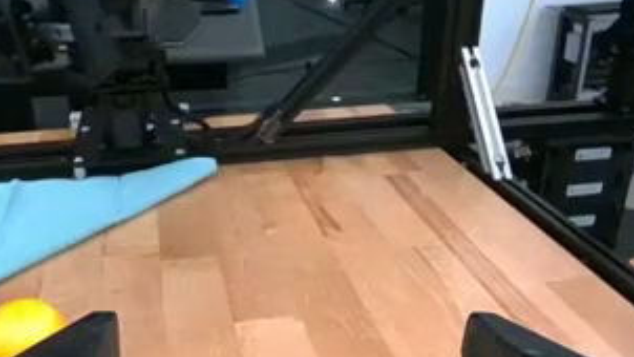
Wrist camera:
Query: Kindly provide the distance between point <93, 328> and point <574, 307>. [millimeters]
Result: My estimate is 471 millimeters.
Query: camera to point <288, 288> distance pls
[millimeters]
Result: About 515 millimeters.
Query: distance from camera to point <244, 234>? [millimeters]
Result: Approximately 596 millimeters.
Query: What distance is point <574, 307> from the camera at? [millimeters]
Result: Estimated at 506 millimeters.
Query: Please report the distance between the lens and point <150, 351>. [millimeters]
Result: 434 millimeters or so.
